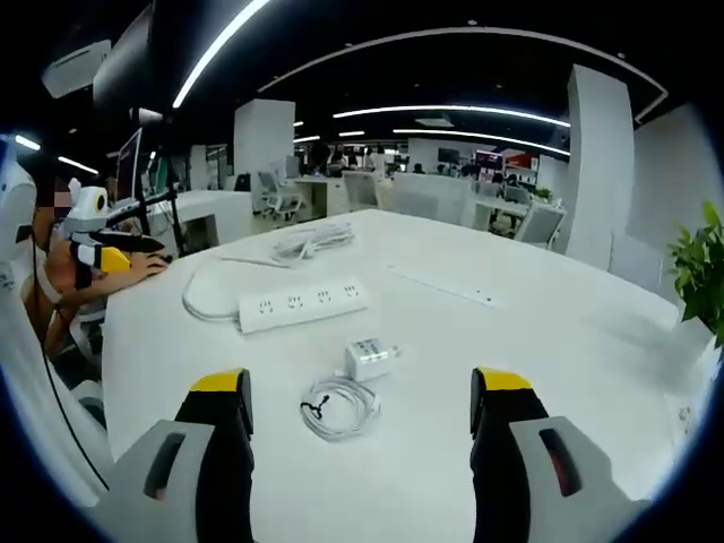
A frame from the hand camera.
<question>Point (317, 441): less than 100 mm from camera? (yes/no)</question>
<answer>no</answer>
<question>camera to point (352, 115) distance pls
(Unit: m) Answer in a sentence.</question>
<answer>Seen from the camera, point (352, 115) lies at a depth of 4.783 m.</answer>
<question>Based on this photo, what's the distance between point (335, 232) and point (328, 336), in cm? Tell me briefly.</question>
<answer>Straight-line distance, point (335, 232) to point (328, 336): 38.2 cm.</answer>
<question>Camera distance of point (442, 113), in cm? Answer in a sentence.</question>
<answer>In camera coordinates, point (442, 113) has a depth of 443.0 cm.</answer>
